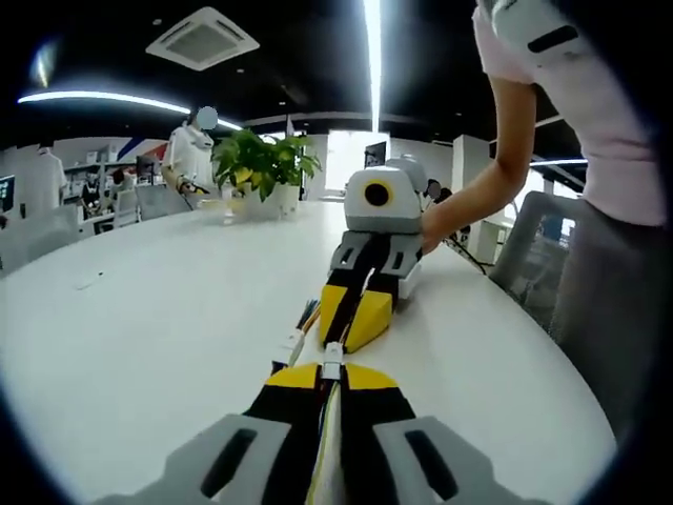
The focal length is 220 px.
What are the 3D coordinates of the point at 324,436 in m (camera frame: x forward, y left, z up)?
(0.075, 0.004, -0.076)

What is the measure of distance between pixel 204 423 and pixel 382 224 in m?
0.21

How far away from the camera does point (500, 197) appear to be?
0.28 m

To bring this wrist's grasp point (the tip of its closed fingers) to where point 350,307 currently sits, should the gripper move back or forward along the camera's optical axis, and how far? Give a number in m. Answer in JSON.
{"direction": "forward", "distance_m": 0.040}

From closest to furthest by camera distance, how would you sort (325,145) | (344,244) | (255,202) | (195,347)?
(195,347) → (344,244) → (255,202) → (325,145)

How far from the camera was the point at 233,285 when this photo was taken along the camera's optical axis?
8.93 inches

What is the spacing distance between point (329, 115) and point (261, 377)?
17.225ft

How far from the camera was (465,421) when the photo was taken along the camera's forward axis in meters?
0.08

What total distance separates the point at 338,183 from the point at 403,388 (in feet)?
17.67

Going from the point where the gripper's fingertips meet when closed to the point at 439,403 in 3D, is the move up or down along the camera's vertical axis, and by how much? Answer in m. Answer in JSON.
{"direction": "down", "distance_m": 0.029}

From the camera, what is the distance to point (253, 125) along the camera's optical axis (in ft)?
15.07

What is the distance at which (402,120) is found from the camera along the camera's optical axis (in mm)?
3924

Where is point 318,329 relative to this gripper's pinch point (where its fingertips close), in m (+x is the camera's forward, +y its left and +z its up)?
(0.040, 0.010, -0.002)

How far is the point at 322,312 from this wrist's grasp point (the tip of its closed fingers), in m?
0.03

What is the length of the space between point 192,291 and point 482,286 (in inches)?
14.43

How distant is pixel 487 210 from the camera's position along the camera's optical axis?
28.8 cm

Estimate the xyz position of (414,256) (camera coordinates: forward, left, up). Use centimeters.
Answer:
(18.4, -6.9, 0.5)

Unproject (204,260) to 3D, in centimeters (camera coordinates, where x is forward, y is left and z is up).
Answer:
(29.8, 19.8, 0.2)

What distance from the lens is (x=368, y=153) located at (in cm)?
283.7

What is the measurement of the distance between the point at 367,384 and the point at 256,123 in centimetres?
591.1

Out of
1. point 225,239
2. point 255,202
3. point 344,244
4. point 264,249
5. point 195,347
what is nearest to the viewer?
point 195,347

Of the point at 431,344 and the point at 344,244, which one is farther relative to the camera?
the point at 344,244

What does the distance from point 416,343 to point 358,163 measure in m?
5.42

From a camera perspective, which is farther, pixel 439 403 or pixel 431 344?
pixel 431 344

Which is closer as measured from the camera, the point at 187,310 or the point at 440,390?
the point at 440,390

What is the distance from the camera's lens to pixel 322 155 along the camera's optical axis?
509.7cm

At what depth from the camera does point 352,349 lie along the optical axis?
0.14 meters
